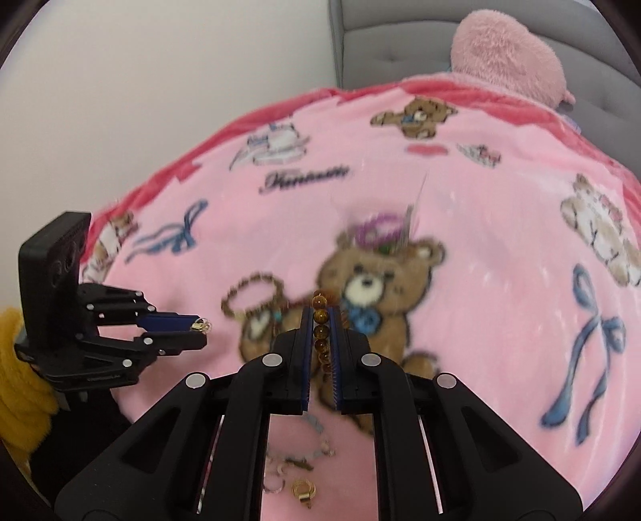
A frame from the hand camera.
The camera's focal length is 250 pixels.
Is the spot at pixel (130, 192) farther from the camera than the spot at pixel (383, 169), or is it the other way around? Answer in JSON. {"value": "spot at pixel (130, 192)"}
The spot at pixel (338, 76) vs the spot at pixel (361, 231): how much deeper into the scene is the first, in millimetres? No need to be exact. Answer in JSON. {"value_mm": 711}
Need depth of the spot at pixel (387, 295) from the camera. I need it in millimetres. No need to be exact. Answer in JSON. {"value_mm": 234}
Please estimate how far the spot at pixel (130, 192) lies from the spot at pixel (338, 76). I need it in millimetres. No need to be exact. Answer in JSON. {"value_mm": 1085}
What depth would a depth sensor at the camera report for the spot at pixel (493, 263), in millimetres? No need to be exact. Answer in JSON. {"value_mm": 221}
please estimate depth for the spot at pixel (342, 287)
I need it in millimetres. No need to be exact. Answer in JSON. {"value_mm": 255}
